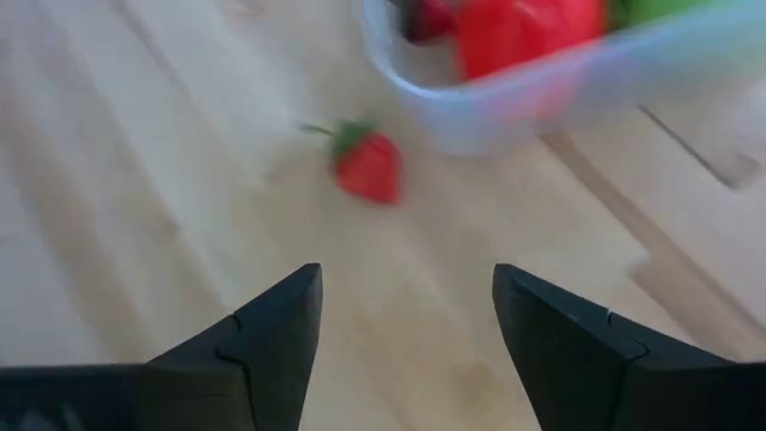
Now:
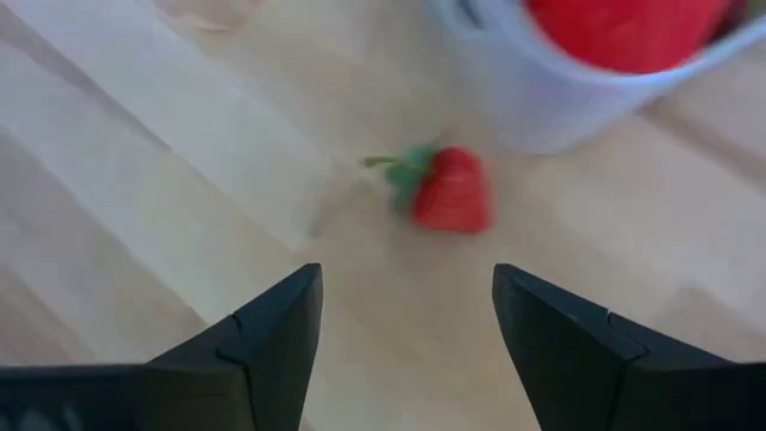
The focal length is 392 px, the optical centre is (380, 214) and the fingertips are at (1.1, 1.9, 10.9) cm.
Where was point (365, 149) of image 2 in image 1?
[304, 113]
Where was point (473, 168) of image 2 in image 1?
[387, 149]
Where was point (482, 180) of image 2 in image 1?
[394, 159]
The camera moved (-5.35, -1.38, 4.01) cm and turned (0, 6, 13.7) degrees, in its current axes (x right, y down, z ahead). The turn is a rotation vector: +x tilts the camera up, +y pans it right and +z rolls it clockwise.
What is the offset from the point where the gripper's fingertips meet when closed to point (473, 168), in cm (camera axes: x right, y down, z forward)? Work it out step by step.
In image 1: (387, 149)
Lens distortion: small
With the camera's turn undone = (387, 149) rotated by (0, -6, -13.7) degrees = (331, 154)
Shift in x = 331 - 473 = -142 px
Pixels from centre = 331 - 380 = -49 px
Depth = (focal length * move right - pixels from centre * move ahead) / shift = (392 * (-5.35) - (-49) * 4.01) / (-142) = (-2097.2 - (-196.49)) / (-142) = -1900.71 / (-142) = 13.4 cm
Right of the camera = (x - centre x) * depth / focal length = (473 - 380) * 13.4 / 392 = 3.2 cm
Down from the camera = (y - centre y) * depth / focal length = (168 - 214) * 13.4 / 392 = -1.6 cm
From the fingertips = (right, down, depth) - fingertips = (3.2, -1.6, 13.4) - (1.1, 1.9, 10.9) = (2.1, -3.5, 2.5) cm
Between the fingers? no
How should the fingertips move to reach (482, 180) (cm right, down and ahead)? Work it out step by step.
In image 1: (394, 159)
Lens distortion: small
With the camera's turn undone = (394, 159) rotated by (0, -6, -13.7) degrees = (340, 162)
Shift in x = 340 - 482 = -142 px
Pixels from centre = 340 - 380 = -40 px
Depth = (focal length * move right - pixels from centre * move ahead) / shift = (392 * (-5.35) - (-40) * 4.01) / (-142) = (-2097.2 - (-160.4)) / (-142) = -1936.8 / (-142) = 13.6 cm
Right of the camera = (x - centre x) * depth / focal length = (482 - 380) * 13.6 / 392 = 3.5 cm
Down from the camera = (y - centre y) * depth / focal length = (180 - 214) * 13.6 / 392 = -1.2 cm
From the fingertips = (right, down, depth) - fingertips = (3.5, -1.2, 13.6) - (1.1, 1.9, 10.9) = (2.4, -3.1, 2.7) cm
Between the fingers? no
